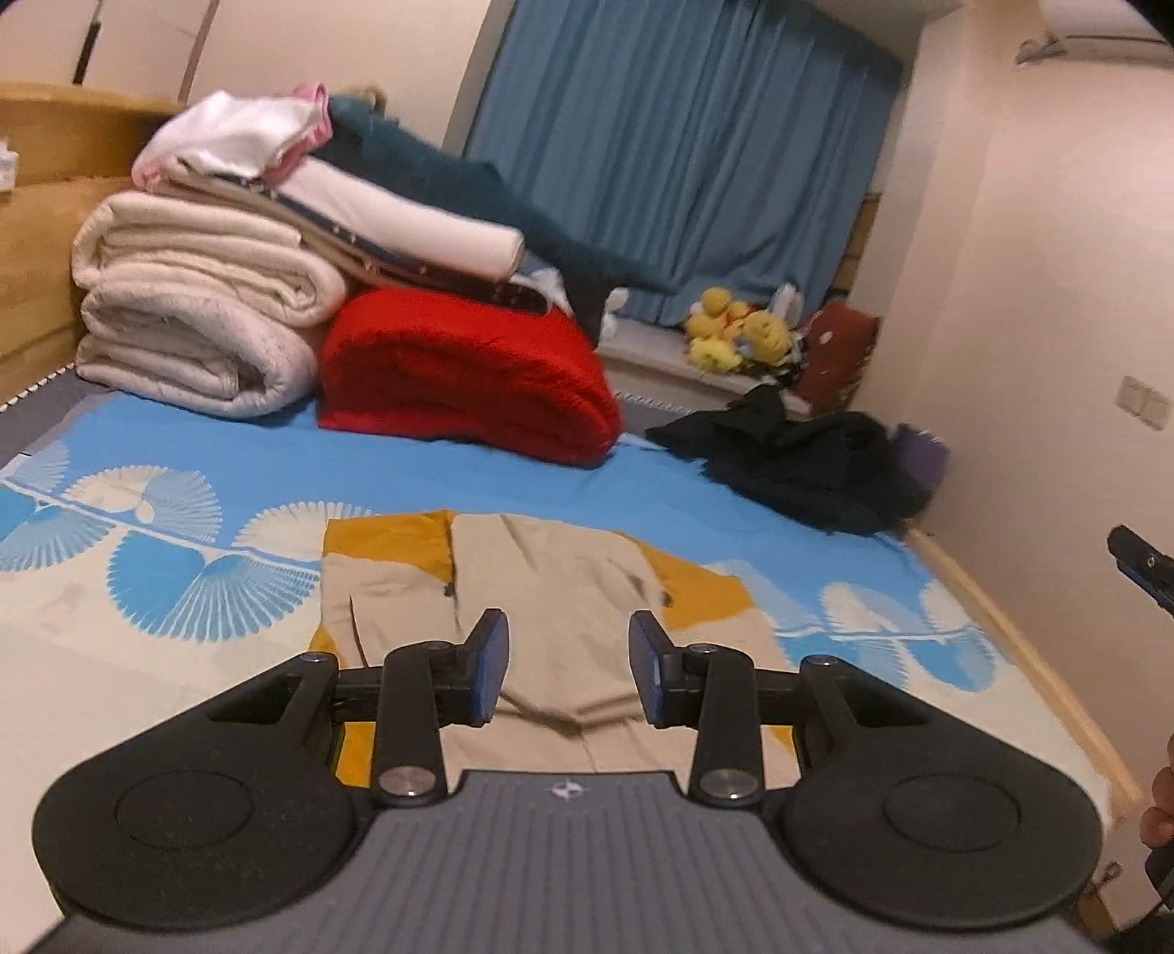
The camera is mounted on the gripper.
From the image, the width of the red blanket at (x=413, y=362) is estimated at 0.263 m.
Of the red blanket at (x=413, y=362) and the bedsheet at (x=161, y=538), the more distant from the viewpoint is the red blanket.
